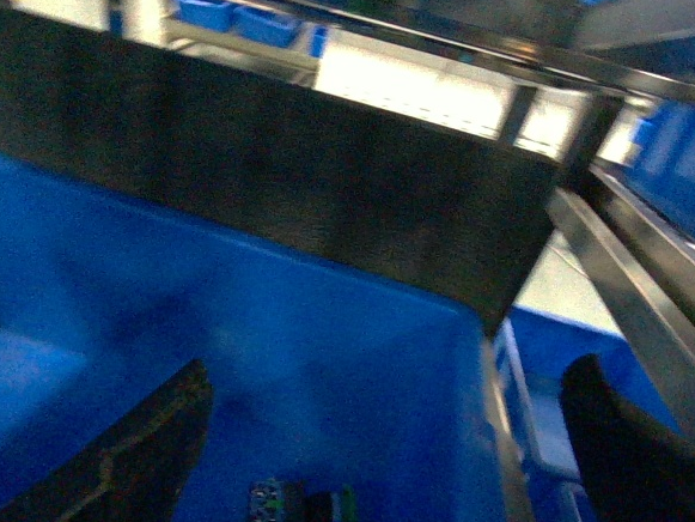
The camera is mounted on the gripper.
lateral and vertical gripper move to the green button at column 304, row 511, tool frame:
Left 3.6 cm, then down 23.8 cm
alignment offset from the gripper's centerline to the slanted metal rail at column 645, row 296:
Right 22.6 cm, then down 13.6 cm
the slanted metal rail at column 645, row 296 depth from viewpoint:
37.4 cm
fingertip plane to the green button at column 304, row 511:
12.4 cm
